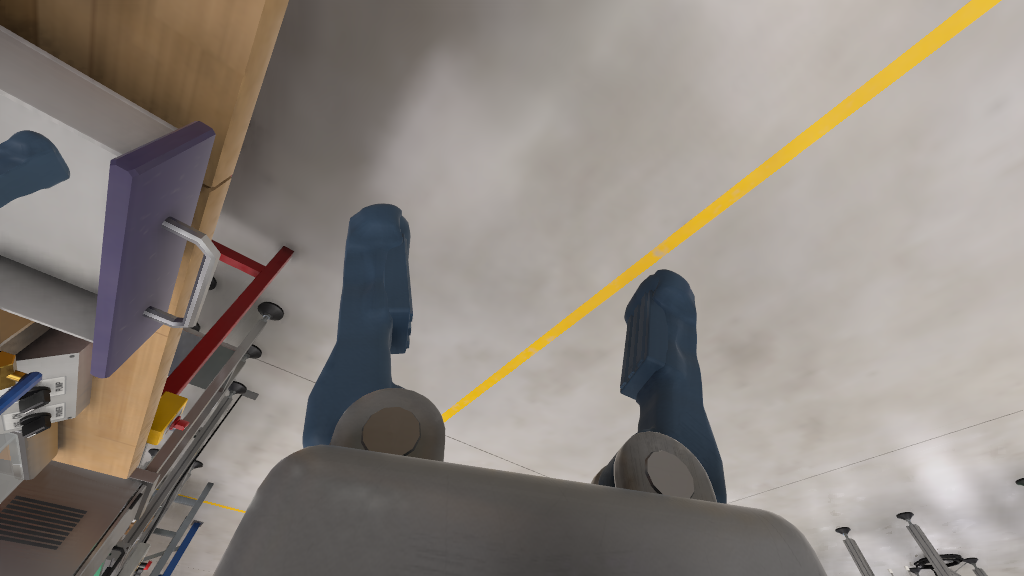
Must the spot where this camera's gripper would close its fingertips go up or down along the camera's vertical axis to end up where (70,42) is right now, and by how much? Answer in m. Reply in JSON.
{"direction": "up", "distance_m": 0.209}

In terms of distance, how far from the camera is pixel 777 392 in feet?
6.899

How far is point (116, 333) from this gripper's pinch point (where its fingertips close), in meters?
0.444

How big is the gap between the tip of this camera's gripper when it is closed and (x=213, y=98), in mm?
411

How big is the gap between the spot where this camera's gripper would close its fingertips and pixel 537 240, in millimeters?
1406

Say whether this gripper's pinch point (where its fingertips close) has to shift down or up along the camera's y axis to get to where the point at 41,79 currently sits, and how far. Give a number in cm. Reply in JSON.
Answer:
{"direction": "up", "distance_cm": 13.5}

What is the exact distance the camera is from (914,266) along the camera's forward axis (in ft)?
5.035

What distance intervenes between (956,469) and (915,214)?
8.138 feet

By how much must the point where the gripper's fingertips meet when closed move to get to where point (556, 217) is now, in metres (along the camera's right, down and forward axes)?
(0.165, -0.261, 1.322)

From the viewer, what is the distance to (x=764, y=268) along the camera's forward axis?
61.63 inches

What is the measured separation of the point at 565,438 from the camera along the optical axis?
249.8 centimetres

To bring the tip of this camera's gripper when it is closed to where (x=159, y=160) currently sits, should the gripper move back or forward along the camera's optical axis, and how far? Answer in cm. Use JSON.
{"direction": "forward", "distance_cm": 14.1}

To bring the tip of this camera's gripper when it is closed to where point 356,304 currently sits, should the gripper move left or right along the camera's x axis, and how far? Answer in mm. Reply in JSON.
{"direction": "left", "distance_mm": 39}

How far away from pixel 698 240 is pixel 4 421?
1.823m

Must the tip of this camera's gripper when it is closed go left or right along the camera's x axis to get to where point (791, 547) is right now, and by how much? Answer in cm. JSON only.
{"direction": "right", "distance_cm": 3.2}

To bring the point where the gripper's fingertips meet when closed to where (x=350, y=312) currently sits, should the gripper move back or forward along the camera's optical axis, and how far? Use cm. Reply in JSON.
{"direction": "back", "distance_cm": 4.1}

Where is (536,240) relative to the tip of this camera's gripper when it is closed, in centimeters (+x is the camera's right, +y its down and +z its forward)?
(9.3, -18.2, 139.1)

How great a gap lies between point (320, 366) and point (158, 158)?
2.062 m

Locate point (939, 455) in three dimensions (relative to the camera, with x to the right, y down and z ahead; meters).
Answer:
(2.792, 1.094, 2.480)

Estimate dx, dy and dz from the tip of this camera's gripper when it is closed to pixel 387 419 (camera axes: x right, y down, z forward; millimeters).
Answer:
(-25, 29, -59)
